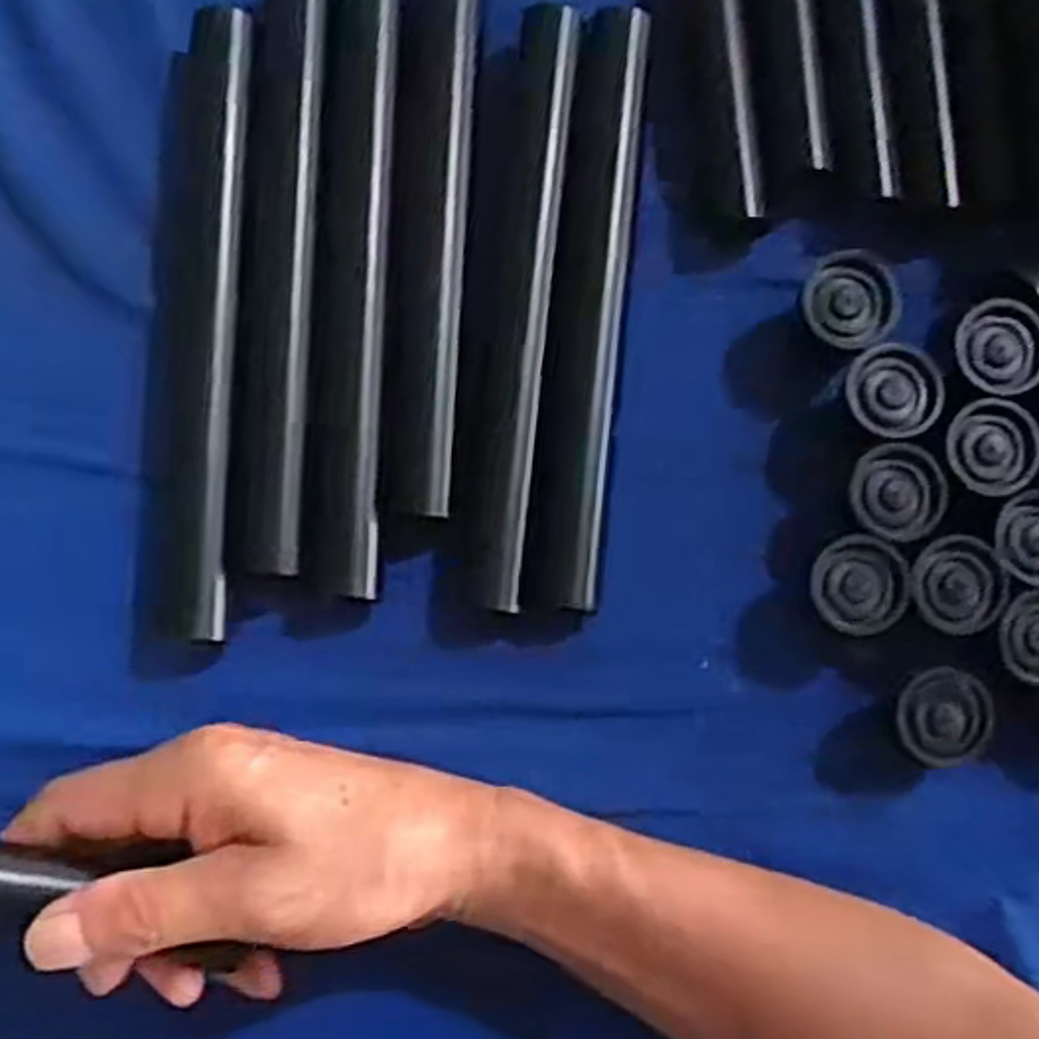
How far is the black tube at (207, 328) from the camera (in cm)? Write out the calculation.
Edges: (220, 10), (187, 643)
Real size ≈ 22.5 cm
Apparent size = √((220 - 187)² + (643 - 10)²) = 634 px
Focal length ≈ 1150 px
Distance = focal length · real size / apparent size = 1150 · 22.5 / 634 = 40.8 cm
